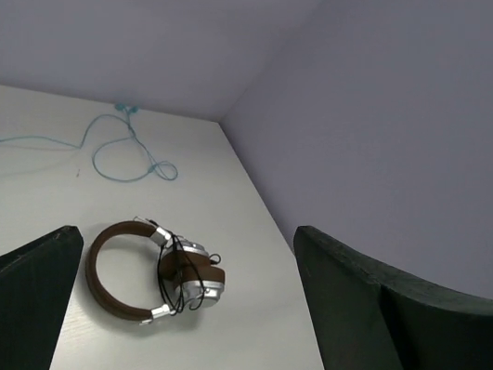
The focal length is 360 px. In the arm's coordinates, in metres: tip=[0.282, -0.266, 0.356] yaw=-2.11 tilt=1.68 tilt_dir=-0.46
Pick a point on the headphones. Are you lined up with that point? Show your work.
Headphones: pixel (156, 271)
Spot straight below the gripper: below the picture
Error right in the picture ≈ 0.150 m
Error up in the picture ≈ 0.231 m
Picture right, in the arm's axes = (cos(yaw), sin(yaw)) = (cos(-2.11), sin(-2.11)) = (-0.513, -0.858)
Picture up, in the arm's axes = (-sin(yaw), cos(yaw)) = (0.858, -0.513)
Move = error right × picture right + error up × picture up = 0.150 × (-0.513, -0.858) + 0.231 × (0.858, -0.513) = (0.121, -0.247) m
Target = tip + move = (0.282, -0.266) + (0.121, -0.247) = (0.403, -0.513) m
Distance to move = √(0.121² + (-0.247)²) = 0.275 m
Lined up (within 0.02 m)? 0.275 ≥ 0.02, so no
